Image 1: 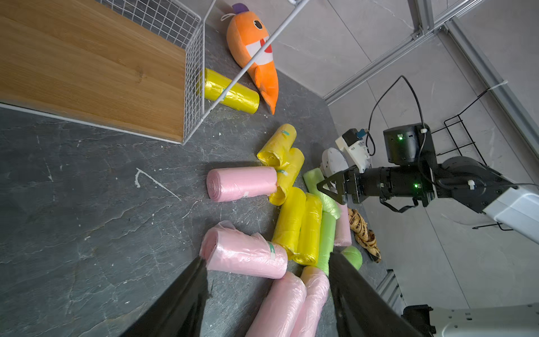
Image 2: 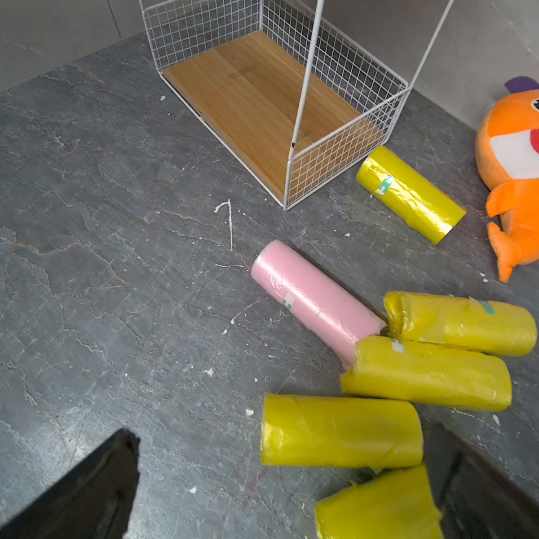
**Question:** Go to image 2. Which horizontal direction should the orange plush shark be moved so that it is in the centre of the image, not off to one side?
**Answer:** left

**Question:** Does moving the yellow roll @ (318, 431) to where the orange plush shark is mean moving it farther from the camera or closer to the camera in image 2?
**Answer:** farther

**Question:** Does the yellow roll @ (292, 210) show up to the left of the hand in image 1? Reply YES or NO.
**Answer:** NO

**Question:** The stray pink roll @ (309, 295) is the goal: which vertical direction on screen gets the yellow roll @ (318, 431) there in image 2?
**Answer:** up

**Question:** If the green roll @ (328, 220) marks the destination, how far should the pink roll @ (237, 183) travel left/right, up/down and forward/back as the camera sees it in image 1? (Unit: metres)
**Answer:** 0.192 to the right, 0.099 down, 0.146 forward

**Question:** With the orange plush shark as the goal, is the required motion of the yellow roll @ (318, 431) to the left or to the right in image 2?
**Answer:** right

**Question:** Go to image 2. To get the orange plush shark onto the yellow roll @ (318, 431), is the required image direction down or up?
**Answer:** down

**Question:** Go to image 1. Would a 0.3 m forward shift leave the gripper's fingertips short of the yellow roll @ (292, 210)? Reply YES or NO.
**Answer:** NO

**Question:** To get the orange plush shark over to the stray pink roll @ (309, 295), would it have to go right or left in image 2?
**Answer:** left

